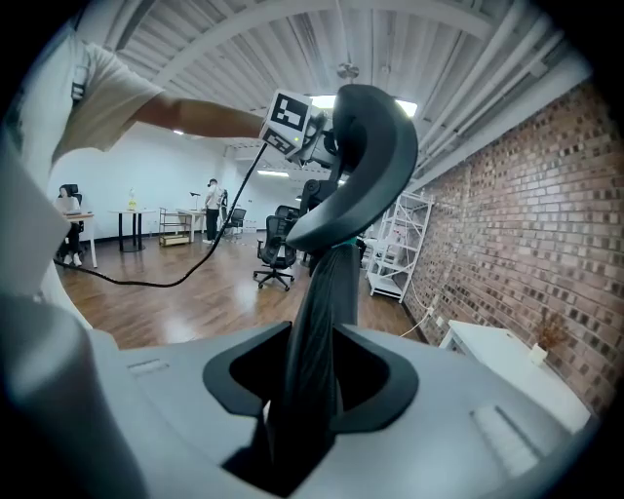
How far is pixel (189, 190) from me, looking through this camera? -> ~303.1 cm
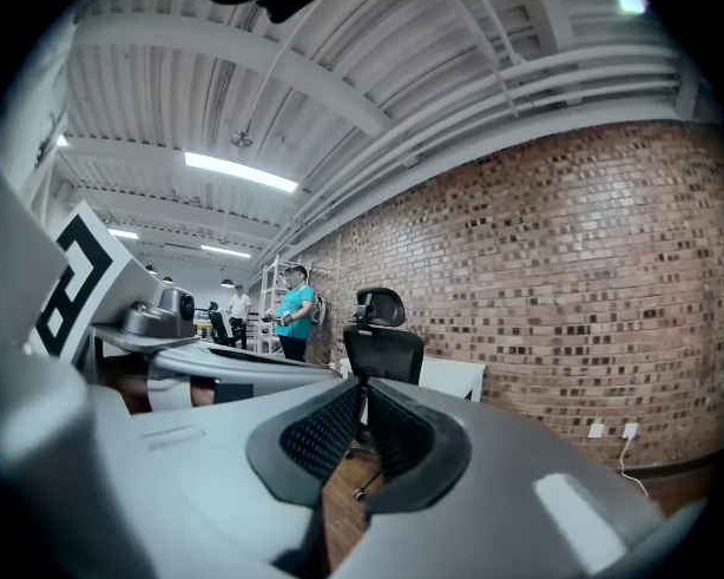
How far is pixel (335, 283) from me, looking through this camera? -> ~246.8 cm
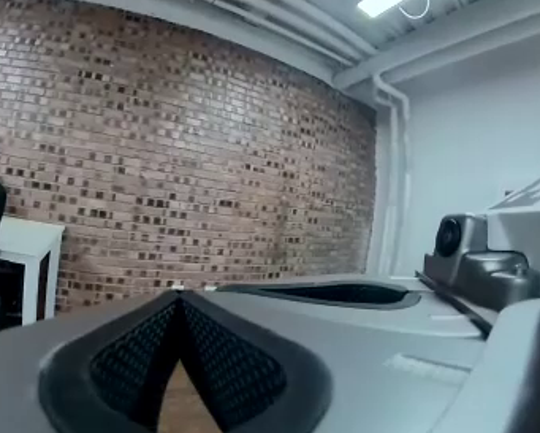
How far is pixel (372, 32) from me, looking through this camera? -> ~216.7 cm
